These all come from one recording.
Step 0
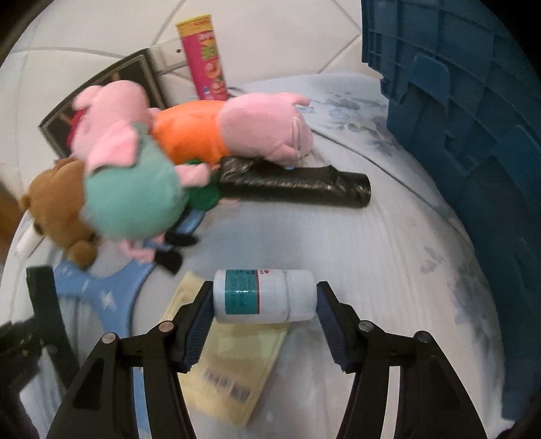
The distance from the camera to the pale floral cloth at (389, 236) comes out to 17.8 cm.
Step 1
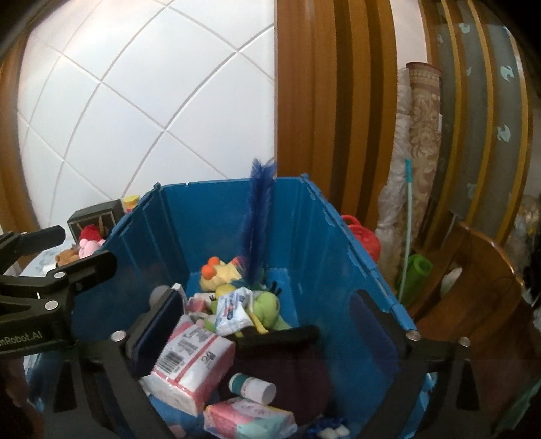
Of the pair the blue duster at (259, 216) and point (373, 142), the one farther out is point (373, 142).
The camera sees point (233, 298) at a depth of 37.2 cm.
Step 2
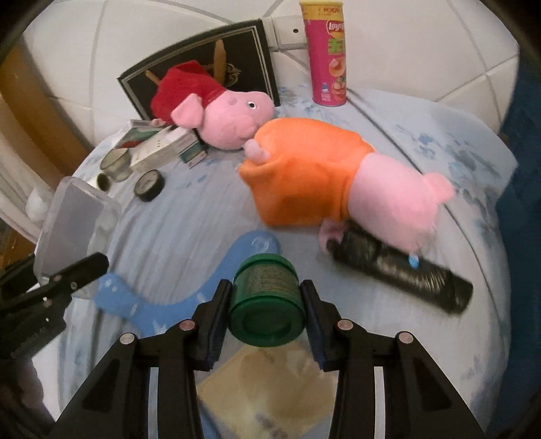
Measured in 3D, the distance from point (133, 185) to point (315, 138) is 33.1 cm.
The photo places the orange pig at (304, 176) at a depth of 15.5 cm.
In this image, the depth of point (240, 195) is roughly 25.4 cm.
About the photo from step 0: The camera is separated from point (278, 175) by 19.0 cm.
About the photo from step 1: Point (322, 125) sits 63.6 cm from the camera.
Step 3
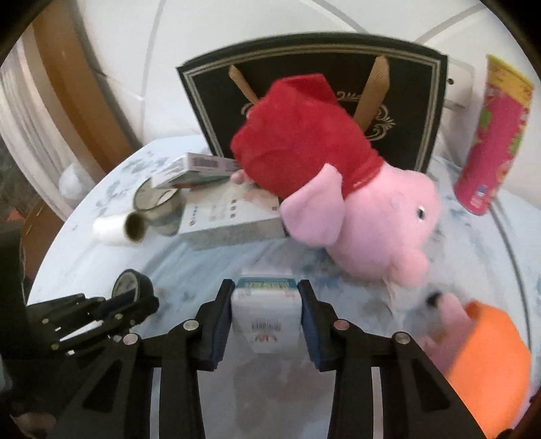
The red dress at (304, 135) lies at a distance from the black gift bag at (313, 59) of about 8.5 cm.
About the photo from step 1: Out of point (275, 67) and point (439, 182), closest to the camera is point (275, 67).
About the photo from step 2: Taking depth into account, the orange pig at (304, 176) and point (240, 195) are 11.7 cm apart.
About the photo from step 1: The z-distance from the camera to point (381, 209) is 85.7 cm.
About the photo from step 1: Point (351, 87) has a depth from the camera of 56.9 cm.
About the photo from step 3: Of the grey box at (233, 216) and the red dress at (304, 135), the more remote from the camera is the grey box.
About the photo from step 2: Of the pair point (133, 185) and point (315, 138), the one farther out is point (133, 185).
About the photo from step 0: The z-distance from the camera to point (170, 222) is 17.4 cm.
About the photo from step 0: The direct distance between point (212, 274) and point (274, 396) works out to 11.8 cm.
